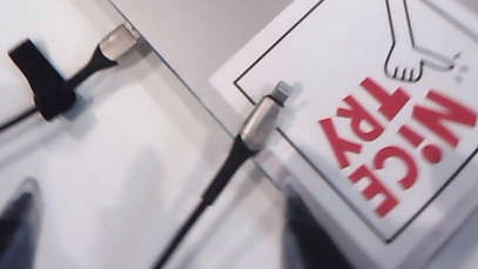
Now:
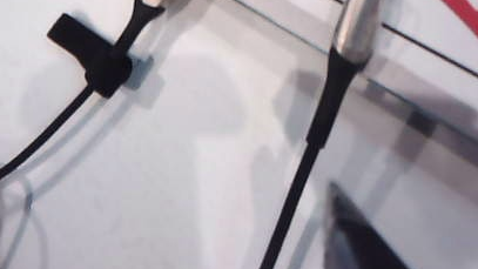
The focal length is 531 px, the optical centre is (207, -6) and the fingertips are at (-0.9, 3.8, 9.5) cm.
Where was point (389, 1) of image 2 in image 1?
[285, 113]
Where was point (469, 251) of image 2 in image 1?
out of view
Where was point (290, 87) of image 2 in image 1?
[197, 154]
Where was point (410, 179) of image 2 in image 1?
[264, 245]
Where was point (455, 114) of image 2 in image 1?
[307, 205]
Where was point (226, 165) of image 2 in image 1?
[130, 200]
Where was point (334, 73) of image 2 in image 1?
[234, 153]
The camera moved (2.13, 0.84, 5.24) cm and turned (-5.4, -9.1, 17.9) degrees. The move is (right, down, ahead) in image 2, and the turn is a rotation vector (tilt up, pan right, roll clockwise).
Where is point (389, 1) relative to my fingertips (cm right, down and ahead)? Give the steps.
Same point in image 1: (285, 113)
Lens distortion: small
Corrected for the turn = (285, 113) rotated by (5.4, 9.1, -17.9) degrees = (397, 22)
Disparity in y = 22 - 1 = 21 px
Pixels from centre = 22 - (-6) = 28 px
Depth = (focal length * move down - pixels from centre * move ahead) / disparity = (531 * 0.84 - 28 * 5.24) / 21 = (446.04 - 146.72) / 21 = 299.32 / 21 = 14.3 cm
Right of the camera = (x - centre x) * depth / focal length = (389 - 207) * 14.3 / 531 = 4.9 cm
Down from the camera = (y - centre y) * depth / focal length = (1 - (-6)) * 14.3 / 531 = 0.2 cm
From the fingertips = (right, down, depth) - fingertips = (4.9, 0.2, 14.3) - (-0.9, 3.8, 9.5) = (5.8, -3.6, 4.8) cm
Between the fingers? no
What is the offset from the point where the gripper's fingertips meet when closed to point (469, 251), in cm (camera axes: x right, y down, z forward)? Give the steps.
Same point in image 1: out of view, so can't triangulate
Estimated depth: about 13.1 cm
Right of the camera = (x - centre x) * depth / focal length = (469 - 207) * 13.1 / 531 = 6.5 cm
Down from the camera = (y - centre y) * depth / focal length = (251 - (-6)) * 13.1 / 531 = 6.3 cm
From the fingertips = (right, down, depth) - fingertips = (6.5, 6.3, 13.1) - (-0.9, 3.8, 9.5) = (7.4, 2.5, 3.6) cm
Between the fingers? no
